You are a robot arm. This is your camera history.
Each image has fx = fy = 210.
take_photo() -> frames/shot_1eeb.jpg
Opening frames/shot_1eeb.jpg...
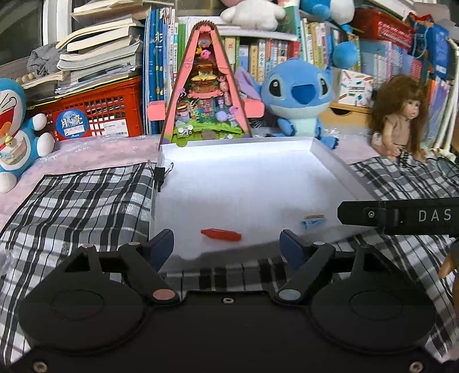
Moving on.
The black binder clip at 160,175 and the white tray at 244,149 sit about 0.167 m from each other.
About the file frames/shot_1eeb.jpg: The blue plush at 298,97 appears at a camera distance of 0.360 m.
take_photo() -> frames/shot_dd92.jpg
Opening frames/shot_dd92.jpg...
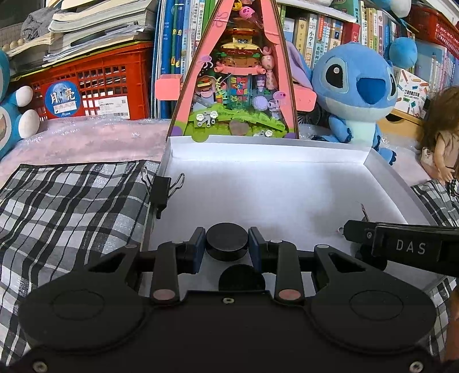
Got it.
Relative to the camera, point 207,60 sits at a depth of 0.219 m.
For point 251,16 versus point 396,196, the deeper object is point 396,196.
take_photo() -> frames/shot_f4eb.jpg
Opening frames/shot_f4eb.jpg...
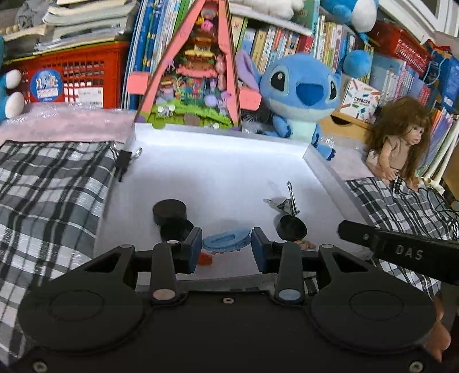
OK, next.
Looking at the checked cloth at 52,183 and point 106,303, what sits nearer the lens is point 106,303.
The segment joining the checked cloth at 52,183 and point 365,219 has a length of 0.401 m.
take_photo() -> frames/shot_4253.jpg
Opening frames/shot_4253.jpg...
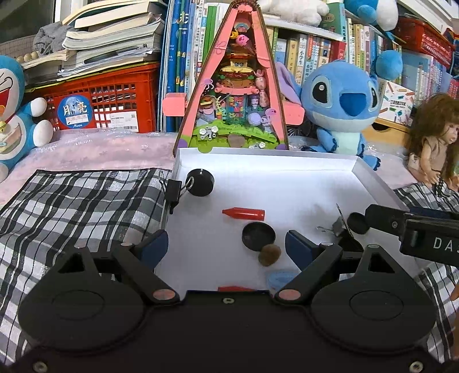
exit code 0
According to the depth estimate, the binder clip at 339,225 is 0.218 m from the camera.
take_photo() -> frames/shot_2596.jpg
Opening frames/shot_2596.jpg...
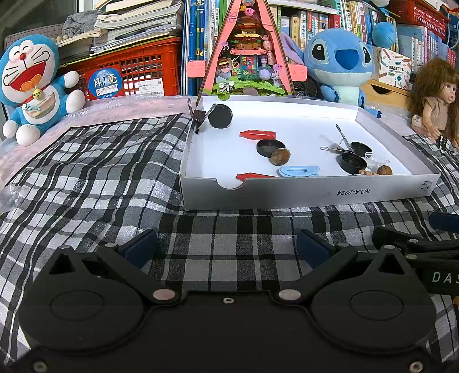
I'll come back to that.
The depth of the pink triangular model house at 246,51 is 0.325 m.
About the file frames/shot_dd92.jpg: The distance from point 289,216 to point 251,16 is 0.222 m.
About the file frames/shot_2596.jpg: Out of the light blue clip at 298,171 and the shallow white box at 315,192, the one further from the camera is the light blue clip.
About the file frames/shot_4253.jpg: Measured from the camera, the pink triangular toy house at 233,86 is 0.287 m away.
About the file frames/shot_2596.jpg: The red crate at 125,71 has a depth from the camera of 0.406 m.
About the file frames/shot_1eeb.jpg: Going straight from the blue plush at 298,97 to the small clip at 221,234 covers 0.283 m.
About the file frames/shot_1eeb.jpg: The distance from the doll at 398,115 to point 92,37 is 0.747 m.
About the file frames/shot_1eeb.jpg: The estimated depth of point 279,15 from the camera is 0.419 m.
